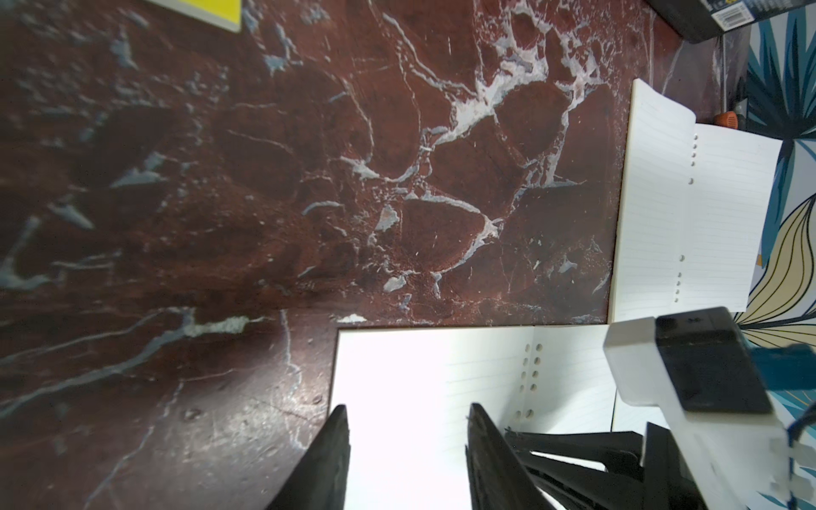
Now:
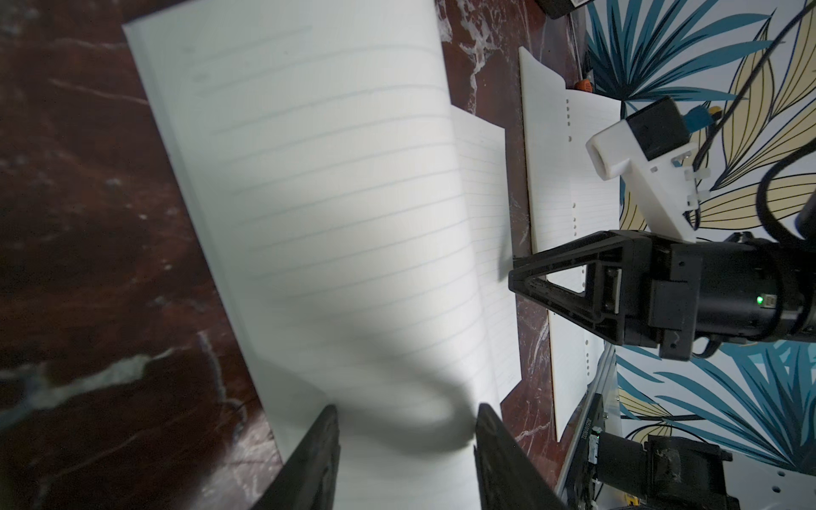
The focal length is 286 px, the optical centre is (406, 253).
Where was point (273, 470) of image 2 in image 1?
[312, 428]
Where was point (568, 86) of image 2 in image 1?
[701, 119]
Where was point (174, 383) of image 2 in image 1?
[259, 342]
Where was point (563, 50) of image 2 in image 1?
[704, 77]
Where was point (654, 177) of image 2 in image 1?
moved
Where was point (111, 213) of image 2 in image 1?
[244, 218]
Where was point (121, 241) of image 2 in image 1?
[246, 238]
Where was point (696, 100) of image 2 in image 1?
out of view
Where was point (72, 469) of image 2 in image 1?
[196, 379]
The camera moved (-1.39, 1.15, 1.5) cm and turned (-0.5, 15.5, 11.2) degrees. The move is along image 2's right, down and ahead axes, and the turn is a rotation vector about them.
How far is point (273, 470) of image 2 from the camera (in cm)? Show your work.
In image 1: (312, 428)
Lens distortion: small, but non-square pixels can throw off triangulation
Depth by eye: about 10.4 cm
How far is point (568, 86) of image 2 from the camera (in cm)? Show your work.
In image 1: (701, 119)
Lens distortion: small, but non-square pixels can throw off triangulation
Depth by eye: about 41.6 cm
